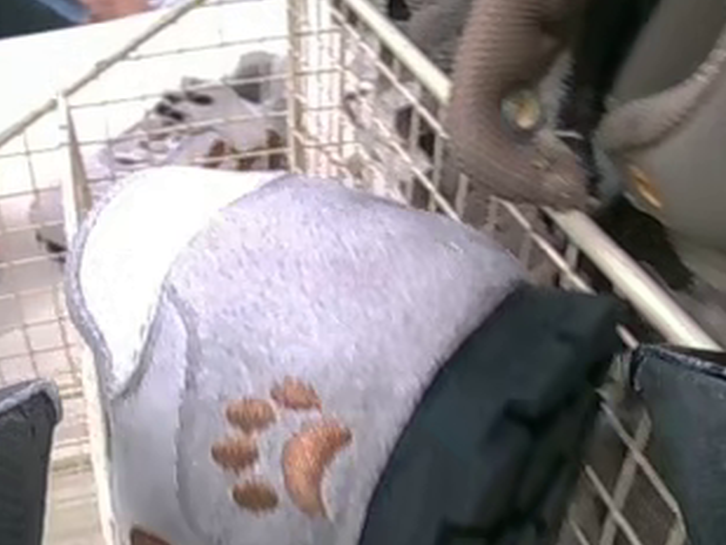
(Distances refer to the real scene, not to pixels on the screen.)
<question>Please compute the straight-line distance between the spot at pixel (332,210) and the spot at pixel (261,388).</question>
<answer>The spot at pixel (332,210) and the spot at pixel (261,388) sit about 2.9 centimetres from each other.</answer>
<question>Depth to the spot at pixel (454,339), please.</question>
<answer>Along the camera's viewing axis, the spot at pixel (454,339) is 10.1 centimetres out.</answer>
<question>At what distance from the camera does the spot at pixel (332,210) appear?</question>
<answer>The camera is separated from the spot at pixel (332,210) by 11.6 centimetres.</answer>
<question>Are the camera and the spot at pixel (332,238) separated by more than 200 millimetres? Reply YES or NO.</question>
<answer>NO.</answer>
